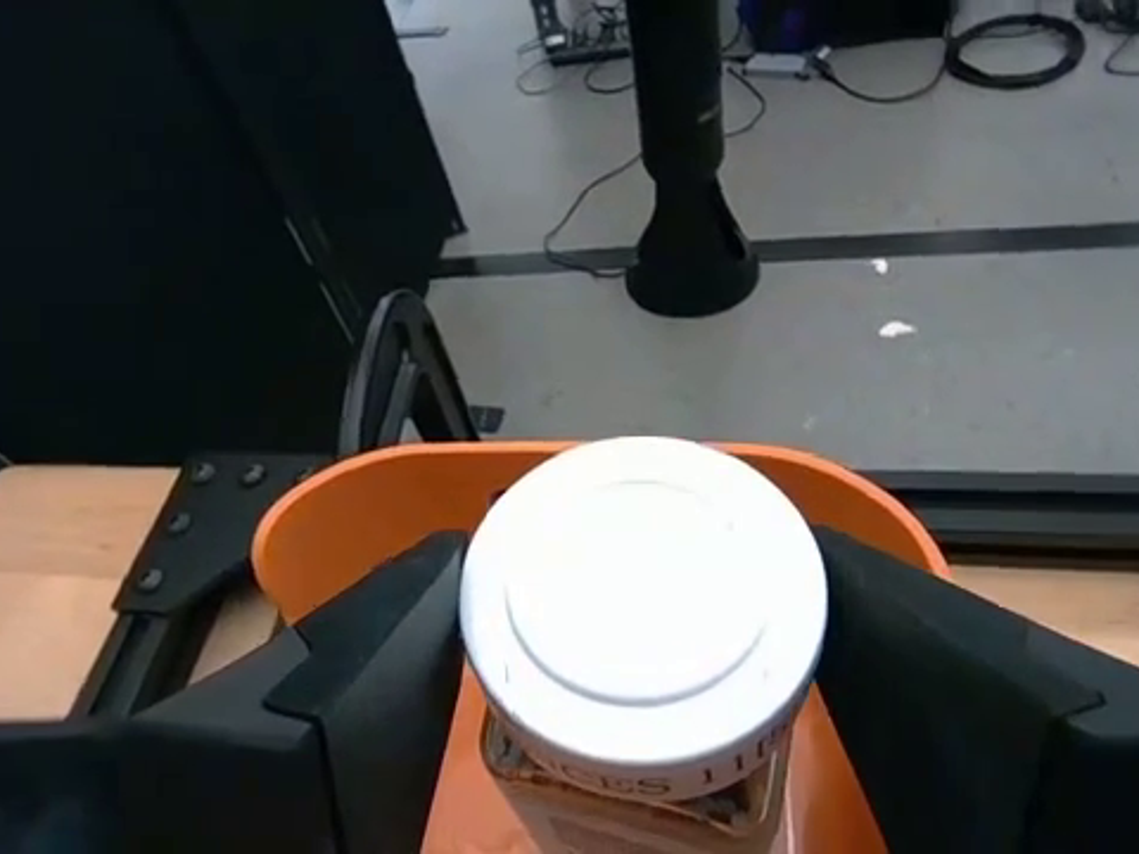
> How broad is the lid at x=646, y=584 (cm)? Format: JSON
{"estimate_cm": 4.2}
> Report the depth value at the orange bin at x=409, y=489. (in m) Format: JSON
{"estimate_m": 0.178}
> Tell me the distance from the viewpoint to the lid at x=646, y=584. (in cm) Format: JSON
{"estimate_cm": 9.1}
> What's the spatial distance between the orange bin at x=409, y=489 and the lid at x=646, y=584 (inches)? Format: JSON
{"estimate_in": 3.8}
